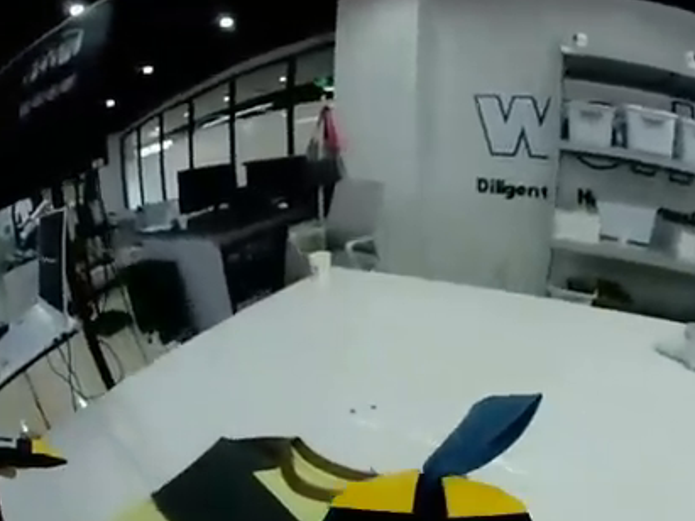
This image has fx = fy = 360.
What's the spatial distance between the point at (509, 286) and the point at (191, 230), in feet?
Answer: 8
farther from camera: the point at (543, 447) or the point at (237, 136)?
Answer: point at (237, 136)
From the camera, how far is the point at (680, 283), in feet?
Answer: 5
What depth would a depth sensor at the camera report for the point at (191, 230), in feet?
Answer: 8
